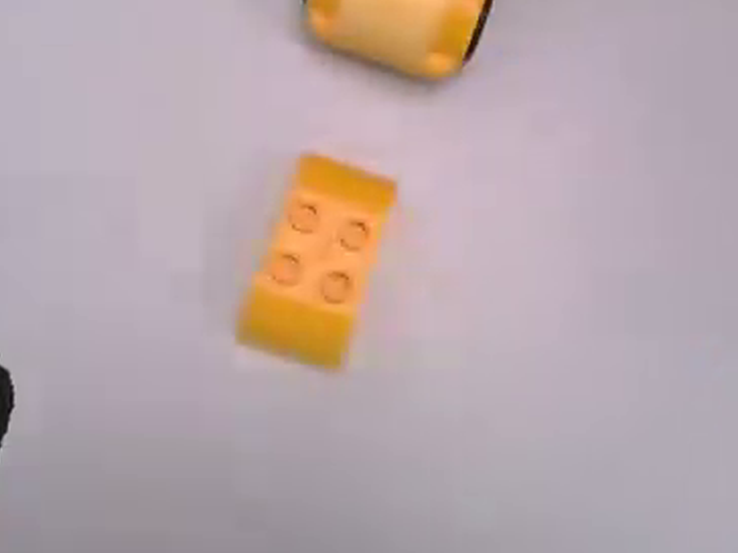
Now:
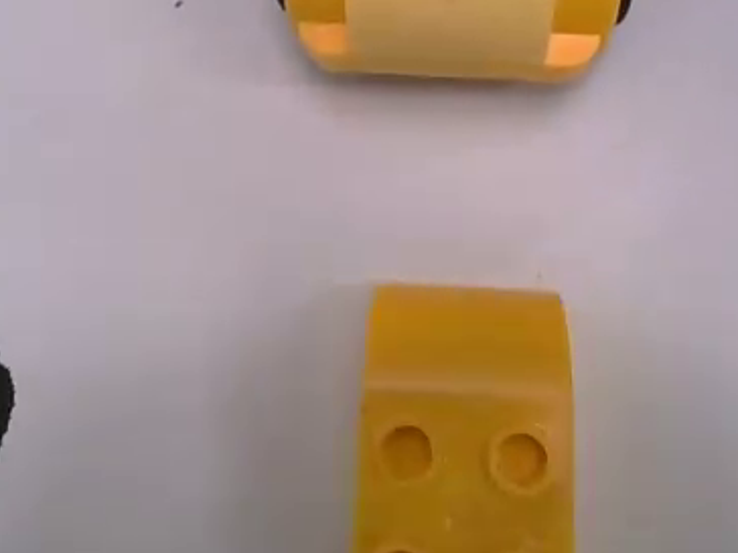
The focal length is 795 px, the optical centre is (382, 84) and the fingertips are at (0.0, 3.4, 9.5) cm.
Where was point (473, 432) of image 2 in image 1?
[337, 219]
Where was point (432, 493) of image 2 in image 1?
[312, 237]
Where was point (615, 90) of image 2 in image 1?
[458, 94]
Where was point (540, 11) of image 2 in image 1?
[427, 40]
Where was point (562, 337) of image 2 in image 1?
[392, 196]
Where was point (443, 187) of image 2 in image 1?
[357, 117]
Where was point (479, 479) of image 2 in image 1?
[334, 237]
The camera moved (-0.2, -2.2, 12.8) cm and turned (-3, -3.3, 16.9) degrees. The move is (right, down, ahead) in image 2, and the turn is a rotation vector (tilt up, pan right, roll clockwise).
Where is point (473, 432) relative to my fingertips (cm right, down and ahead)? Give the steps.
Match in image 1: (337, 219)
Lens distortion: small
With the camera's turn undone = (337, 219) rotated by (3, 3.3, -16.9) degrees = (417, 178)
Shift in y = 178 - 432 = -254 px
Pixels from centre = 178 - 84 = 94 px
Depth = (focal length * move down - pixels from centre * move ahead) / shift = (795 * (-2.2) - 94 * 12.8) / (-254) = (-1749 - 1203.2) / (-254) = -2952.2 / (-254) = 11.6 cm
Right of the camera = (x - centre x) * depth / focal length = (473 - 382) * 11.6 / 795 = 1.3 cm
Down from the camera = (y - centre y) * depth / focal length = (432 - 84) * 11.6 / 795 = 5.1 cm
Offset = (right, down, depth) - fingertips = (1.3, 5.1, 11.6) - (0.0, 3.4, 9.5) = (1.3, 1.7, 2.1) cm
Would the fingertips close on that exact spot? no
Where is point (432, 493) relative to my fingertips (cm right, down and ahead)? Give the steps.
Match in image 1: (312, 237)
Lens distortion: small
With the camera's turn undone = (312, 237) rotated by (3, 3.3, -16.9) degrees = (399, 201)
Shift in y = 201 - 493 = -292 px
Pixels from centre = 201 - 84 = 117 px
Depth = (focal length * move down - pixels from centre * move ahead) / shift = (795 * (-2.2) - 117 * 12.8) / (-292) = (-1749 - 1497.6) / (-292) = -3246.6 / (-292) = 11.1 cm
Right of the camera = (x - centre x) * depth / focal length = (432 - 382) * 11.1 / 795 = 0.7 cm
Down from the camera = (y - centre y) * depth / focal length = (493 - 84) * 11.1 / 795 = 5.7 cm
Offset = (right, down, depth) - fingertips = (0.7, 5.7, 11.1) - (0.0, 3.4, 9.5) = (0.7, 2.3, 1.6) cm
Would the fingertips close on that exact spot? no
